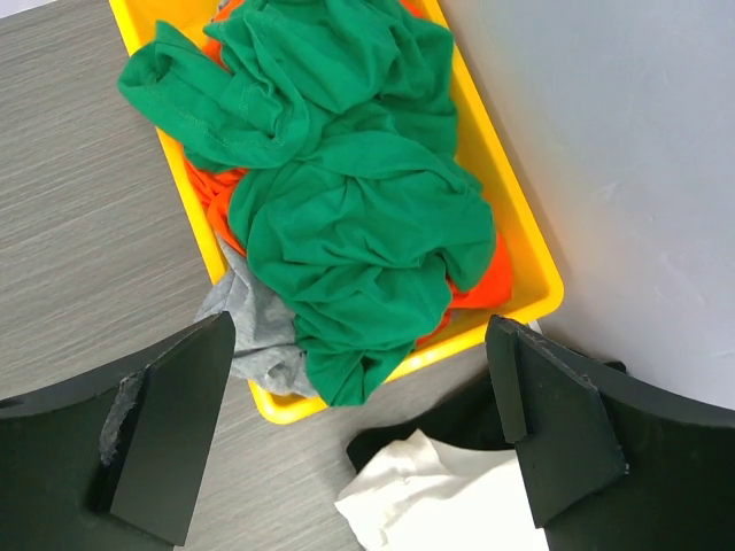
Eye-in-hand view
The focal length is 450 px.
[request] Tell me how far into the scene the grey cloth at (247, 327) sits, measured from the camera. In cm, please. Answer in a sentence.
[reply] I'd estimate 31.6 centimeters.
[request] Quick one: depth of the tray at (284, 406)? In cm, please. Tell me briefly.
[reply] 32.0 centimeters, roughly.
[request] Checking: how far is the orange t-shirt at (482, 281) from my camera right now? In cm, please. Tell me briefly.
[reply] 36.1 centimeters, roughly.
[request] what is distance of the point at (387, 93) to the camera
In cm, please. Tell me briefly.
[reply] Somewhere near 31.5 centimeters.
